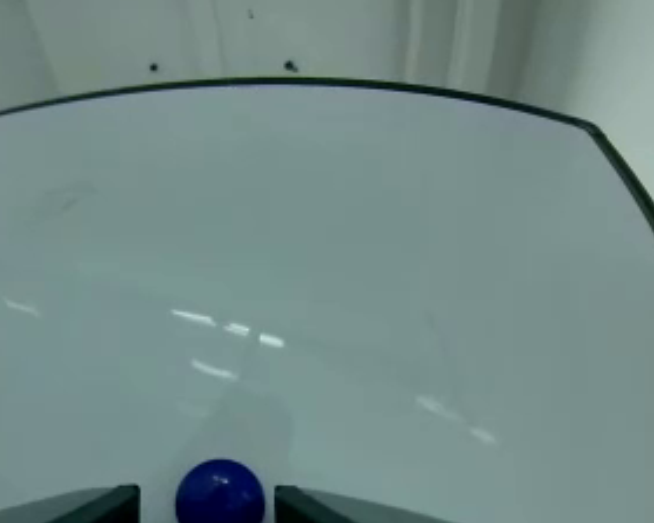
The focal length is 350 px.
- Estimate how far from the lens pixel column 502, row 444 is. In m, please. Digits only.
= 0.12
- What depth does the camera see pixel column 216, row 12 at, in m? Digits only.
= 2.00
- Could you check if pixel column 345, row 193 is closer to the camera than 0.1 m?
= no
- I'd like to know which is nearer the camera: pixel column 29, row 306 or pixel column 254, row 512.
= pixel column 254, row 512
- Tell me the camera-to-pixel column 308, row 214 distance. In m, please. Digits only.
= 0.22
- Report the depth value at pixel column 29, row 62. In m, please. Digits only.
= 2.03
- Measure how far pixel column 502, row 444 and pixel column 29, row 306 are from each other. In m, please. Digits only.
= 0.24
